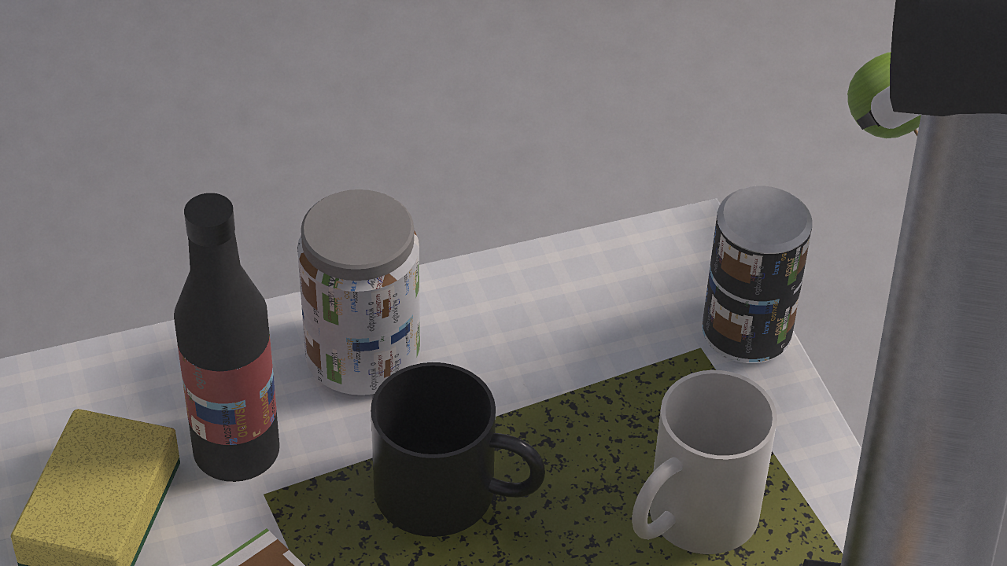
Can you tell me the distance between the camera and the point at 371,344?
4.637 ft

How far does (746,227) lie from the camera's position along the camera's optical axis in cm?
141.0

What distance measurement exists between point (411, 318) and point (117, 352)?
0.733ft

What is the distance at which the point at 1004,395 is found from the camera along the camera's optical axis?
3.464 feet

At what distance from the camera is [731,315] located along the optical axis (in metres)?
1.45

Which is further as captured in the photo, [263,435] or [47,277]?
[47,277]

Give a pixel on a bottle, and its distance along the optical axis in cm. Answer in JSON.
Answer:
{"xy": [224, 350], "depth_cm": 130.6}

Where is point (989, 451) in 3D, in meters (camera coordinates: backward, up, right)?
(-1.074, -0.088, 0.254)

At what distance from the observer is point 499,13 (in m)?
2.79

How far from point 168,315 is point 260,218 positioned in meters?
0.19

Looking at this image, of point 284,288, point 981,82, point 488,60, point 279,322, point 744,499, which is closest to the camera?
point 981,82

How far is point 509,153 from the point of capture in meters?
2.60

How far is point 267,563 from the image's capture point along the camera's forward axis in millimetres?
1334

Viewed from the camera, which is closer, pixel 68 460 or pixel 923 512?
pixel 923 512

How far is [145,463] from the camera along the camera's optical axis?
1.37m

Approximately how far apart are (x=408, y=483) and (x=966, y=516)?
0.39 metres

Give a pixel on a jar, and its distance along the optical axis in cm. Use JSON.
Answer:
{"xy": [359, 290], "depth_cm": 137.3}

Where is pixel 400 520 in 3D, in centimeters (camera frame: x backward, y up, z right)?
(-137.1, -15.9, -6.9)

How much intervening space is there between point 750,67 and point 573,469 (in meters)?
1.40
